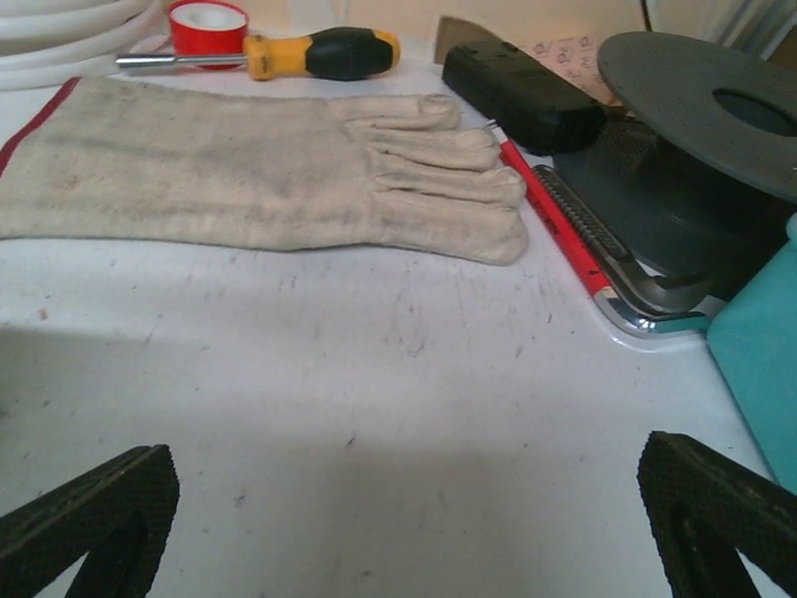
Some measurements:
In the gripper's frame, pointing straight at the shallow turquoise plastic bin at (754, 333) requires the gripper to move down.
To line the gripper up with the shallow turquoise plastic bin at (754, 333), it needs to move 0.151 meters right.
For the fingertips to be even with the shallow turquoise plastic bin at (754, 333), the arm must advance 0.109 meters.
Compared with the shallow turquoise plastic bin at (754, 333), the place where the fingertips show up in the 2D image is lower.
